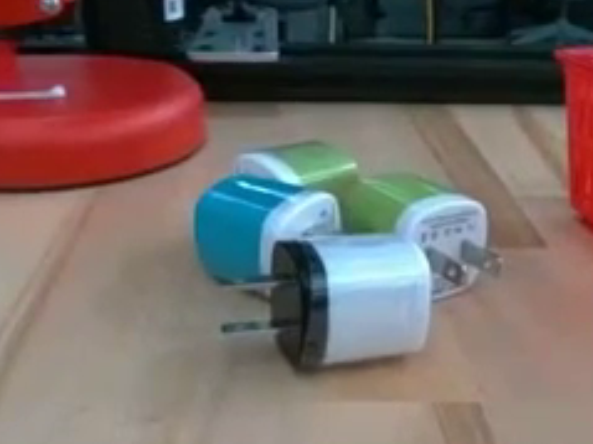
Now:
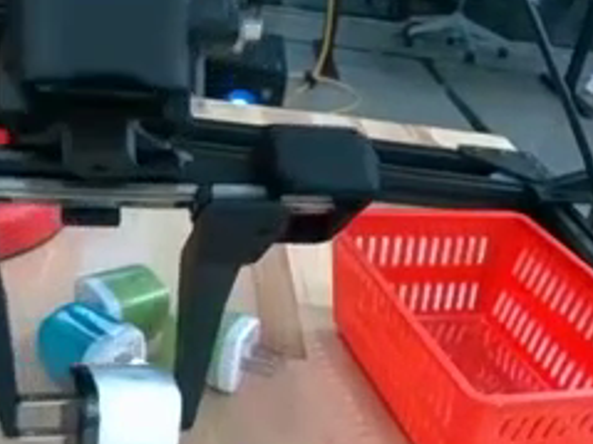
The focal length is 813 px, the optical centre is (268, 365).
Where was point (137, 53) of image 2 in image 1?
out of view
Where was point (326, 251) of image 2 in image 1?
[528, 151]
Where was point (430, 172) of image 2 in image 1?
out of view
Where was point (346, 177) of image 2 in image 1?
out of view
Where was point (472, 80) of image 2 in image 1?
hidden
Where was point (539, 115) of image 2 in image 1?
out of view
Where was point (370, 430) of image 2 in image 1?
out of view
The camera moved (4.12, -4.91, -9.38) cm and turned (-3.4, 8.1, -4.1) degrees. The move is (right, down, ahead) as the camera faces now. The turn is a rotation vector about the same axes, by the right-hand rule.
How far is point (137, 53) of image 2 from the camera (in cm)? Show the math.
Match in image 1: out of view, so can't triangulate
Depth by eye: about 20.3 cm
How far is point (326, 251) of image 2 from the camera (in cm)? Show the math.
Match in image 1: (528, 151)
Lens distortion: small
With the camera's turn undone = (528, 151) rotated by (3.4, -8.1, 4.1) degrees = (425, 122)
Shift in y = 122 - 251 = -129 px
Pixels from centre = 122 - 365 = -243 px
Depth = (focal length * move down - pixels from centre * move ahead) / shift = (813 * (-4.91) - (-243) * (-9.38)) / (-129) = (-3991.83 - 2279.34) / (-129) = -6271.17 / (-129) = 48.6 cm
